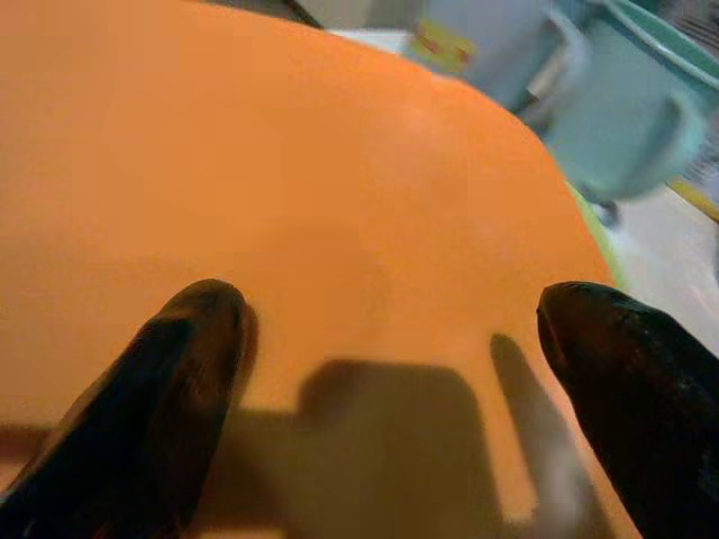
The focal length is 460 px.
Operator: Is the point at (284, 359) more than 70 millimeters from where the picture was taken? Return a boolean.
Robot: True
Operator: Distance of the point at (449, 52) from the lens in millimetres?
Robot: 233
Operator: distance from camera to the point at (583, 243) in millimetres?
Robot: 175
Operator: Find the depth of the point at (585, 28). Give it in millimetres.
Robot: 218
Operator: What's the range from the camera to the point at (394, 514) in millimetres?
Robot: 91
